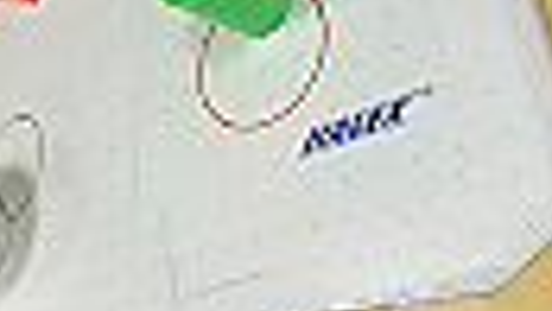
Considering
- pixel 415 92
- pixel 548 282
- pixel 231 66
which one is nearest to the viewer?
pixel 548 282

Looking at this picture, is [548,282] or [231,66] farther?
[231,66]

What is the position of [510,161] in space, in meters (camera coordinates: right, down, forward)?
(0.126, 0.003, 0.306)

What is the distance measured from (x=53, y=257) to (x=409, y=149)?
366 mm

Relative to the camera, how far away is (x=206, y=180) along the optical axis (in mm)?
444

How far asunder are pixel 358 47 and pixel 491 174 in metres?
0.126

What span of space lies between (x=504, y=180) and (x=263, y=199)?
16.5cm

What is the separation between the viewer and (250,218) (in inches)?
16.08

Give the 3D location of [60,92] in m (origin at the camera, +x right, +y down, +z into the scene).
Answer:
(-0.226, -0.067, 0.602)

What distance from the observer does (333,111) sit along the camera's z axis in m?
0.385

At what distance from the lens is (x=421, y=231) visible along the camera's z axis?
1.076ft

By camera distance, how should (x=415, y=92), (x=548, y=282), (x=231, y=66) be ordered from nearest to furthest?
(x=548, y=282)
(x=415, y=92)
(x=231, y=66)

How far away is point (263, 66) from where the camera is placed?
43.3cm

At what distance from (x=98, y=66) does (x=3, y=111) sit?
170 mm

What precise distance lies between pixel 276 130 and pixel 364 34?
9.2 centimetres

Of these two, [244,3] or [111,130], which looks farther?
[111,130]

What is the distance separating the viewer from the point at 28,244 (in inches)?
22.61

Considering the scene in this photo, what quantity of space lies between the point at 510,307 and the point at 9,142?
21.60 inches

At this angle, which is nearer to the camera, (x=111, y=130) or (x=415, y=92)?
(x=415, y=92)

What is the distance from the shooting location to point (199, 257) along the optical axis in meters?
0.431

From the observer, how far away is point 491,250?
0.303 m

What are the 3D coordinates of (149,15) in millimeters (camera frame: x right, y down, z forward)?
(-119, -132, 538)

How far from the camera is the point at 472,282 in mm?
306
